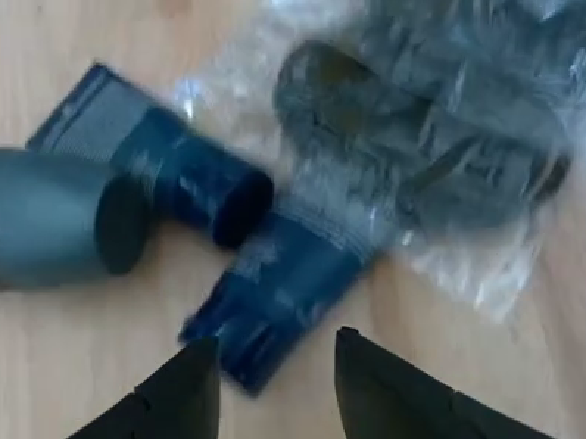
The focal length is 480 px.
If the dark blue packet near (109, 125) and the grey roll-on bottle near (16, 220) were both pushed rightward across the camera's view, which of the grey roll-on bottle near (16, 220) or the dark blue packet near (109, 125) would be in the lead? the dark blue packet
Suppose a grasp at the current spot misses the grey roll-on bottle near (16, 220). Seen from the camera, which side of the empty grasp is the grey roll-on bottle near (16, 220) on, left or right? left
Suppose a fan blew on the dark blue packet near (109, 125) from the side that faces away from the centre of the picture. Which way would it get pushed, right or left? right
